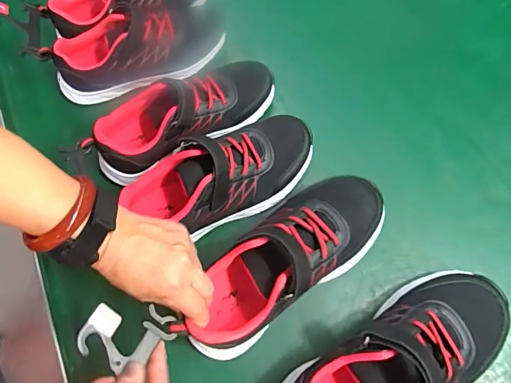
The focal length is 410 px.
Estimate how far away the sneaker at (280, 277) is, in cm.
39.9
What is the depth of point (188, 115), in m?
0.452
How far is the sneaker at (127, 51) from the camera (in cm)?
55.2
